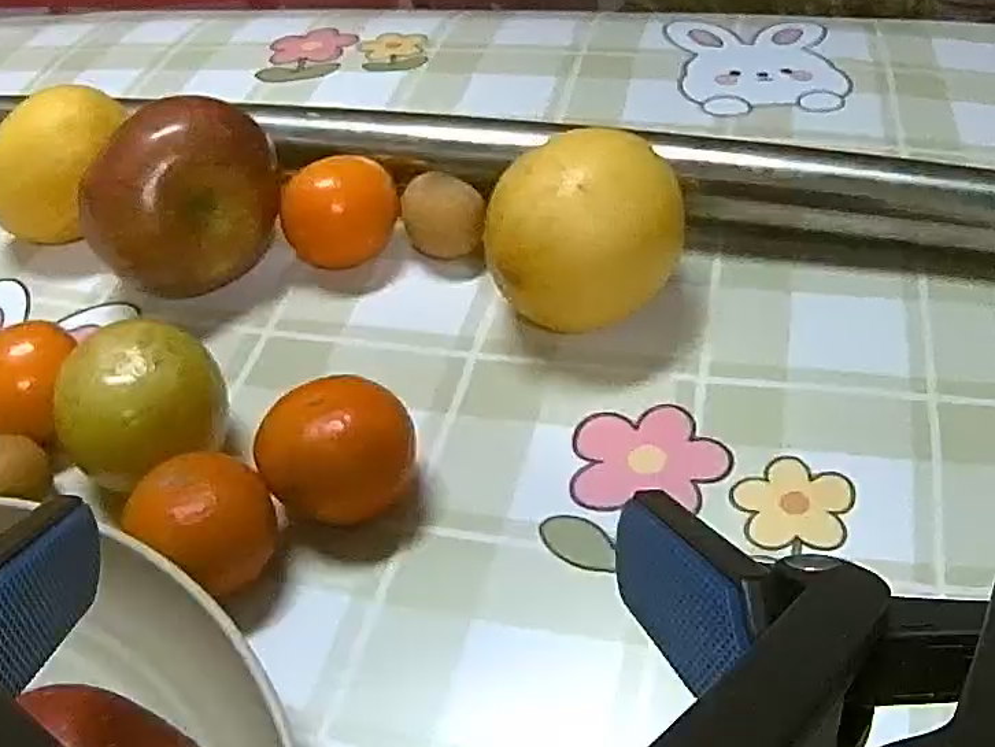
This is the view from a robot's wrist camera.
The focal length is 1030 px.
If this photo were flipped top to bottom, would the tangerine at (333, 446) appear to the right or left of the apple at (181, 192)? right
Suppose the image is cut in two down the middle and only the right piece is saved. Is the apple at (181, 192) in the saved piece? no
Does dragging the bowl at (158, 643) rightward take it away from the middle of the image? no
